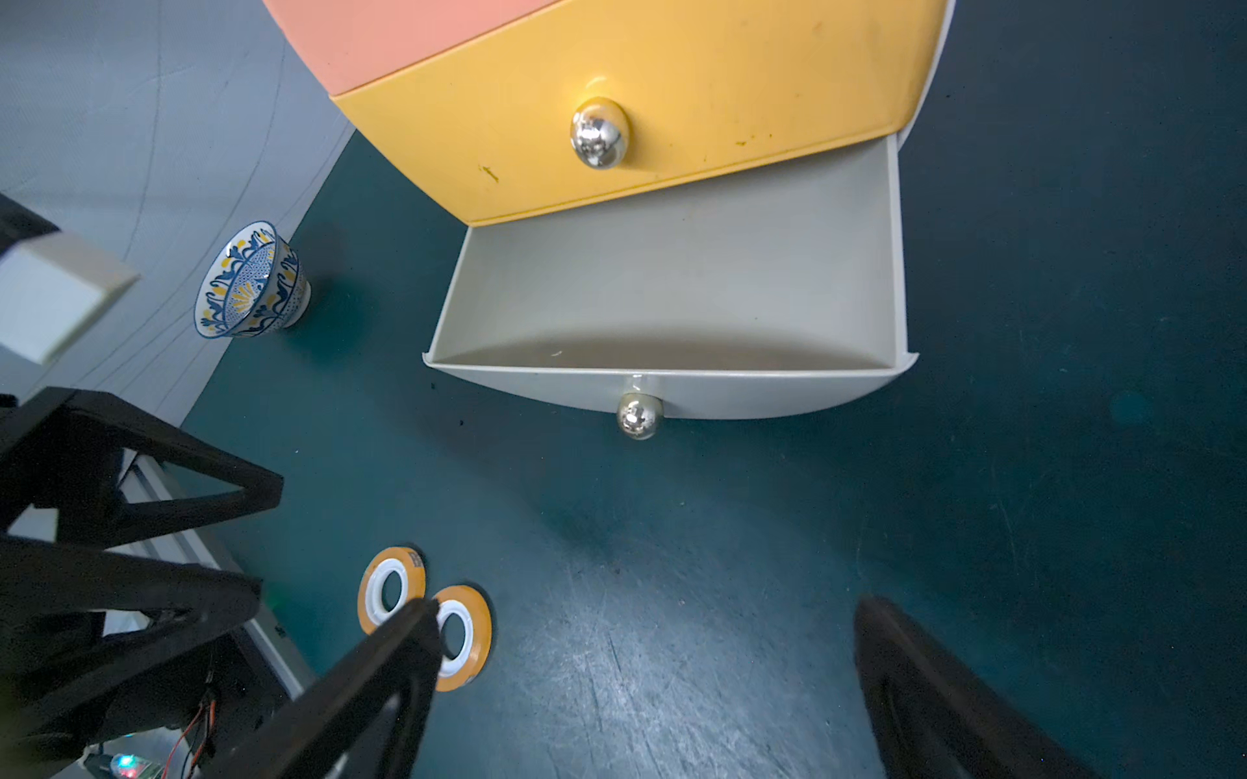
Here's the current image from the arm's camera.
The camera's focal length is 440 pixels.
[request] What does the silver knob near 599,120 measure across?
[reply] 2.2 cm
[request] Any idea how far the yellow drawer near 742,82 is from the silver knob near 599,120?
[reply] 5.2 cm
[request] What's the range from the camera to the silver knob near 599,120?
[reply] 16.2 cm
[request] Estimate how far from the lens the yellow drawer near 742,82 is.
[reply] 15.2 cm
